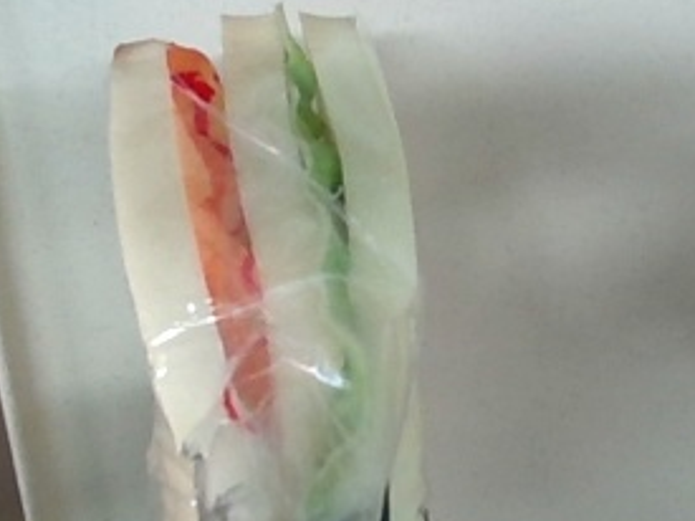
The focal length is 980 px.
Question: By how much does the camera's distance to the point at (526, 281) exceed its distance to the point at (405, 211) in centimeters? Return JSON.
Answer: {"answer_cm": 10.0}

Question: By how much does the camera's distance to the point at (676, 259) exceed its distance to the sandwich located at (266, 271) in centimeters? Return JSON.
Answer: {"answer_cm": 10.9}

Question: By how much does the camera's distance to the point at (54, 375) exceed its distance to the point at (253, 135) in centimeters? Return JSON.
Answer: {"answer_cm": 10.5}

